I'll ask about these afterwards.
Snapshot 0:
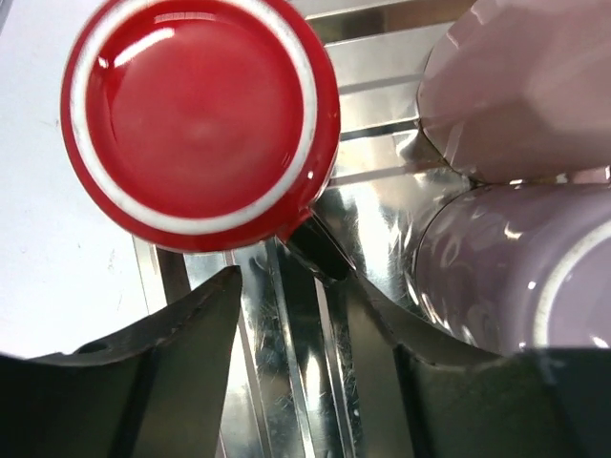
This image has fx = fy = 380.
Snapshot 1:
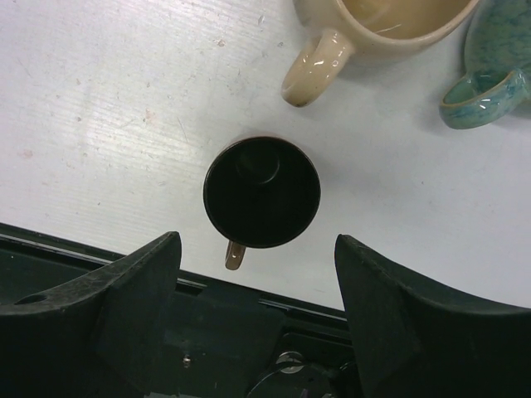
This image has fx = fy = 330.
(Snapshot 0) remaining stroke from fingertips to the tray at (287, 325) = 6 millimetres
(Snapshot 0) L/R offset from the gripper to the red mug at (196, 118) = left by 27 millimetres
